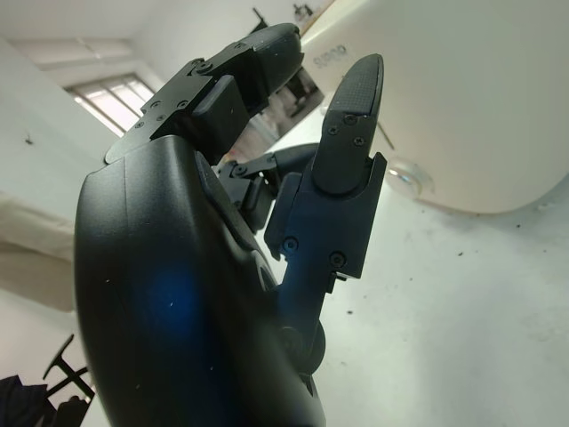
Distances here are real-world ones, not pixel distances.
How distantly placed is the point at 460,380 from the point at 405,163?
5.10 inches

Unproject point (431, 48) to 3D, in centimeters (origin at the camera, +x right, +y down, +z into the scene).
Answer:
(7.1, -7.3, 12.1)

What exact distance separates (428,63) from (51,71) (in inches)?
166.42

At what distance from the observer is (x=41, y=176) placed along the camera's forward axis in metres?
2.52

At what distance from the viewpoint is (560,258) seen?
0.14m

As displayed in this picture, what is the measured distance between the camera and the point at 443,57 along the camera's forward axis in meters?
0.12

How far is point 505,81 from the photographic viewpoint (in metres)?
0.12

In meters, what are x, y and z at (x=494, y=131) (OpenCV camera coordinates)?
(0.114, -0.040, 0.137)

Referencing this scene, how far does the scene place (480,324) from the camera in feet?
0.47

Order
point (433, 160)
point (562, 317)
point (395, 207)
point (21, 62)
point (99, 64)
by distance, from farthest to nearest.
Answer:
point (99, 64), point (21, 62), point (395, 207), point (433, 160), point (562, 317)

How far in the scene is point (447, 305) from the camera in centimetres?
16.2

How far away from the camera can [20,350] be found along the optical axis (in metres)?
2.10

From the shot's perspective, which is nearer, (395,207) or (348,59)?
(348,59)

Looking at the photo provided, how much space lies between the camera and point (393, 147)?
182 millimetres

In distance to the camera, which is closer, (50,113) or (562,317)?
(562,317)

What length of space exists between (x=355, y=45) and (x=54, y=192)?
3.26 m

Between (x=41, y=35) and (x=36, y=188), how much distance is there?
1.85 m

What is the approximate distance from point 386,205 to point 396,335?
0.13 metres

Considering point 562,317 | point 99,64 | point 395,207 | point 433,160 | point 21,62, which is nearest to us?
point 562,317

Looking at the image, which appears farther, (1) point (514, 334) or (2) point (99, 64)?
(2) point (99, 64)

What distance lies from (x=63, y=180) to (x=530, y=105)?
338.9 centimetres

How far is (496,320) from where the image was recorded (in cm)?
14.0

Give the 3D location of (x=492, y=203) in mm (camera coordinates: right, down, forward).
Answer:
(135, -2, 164)
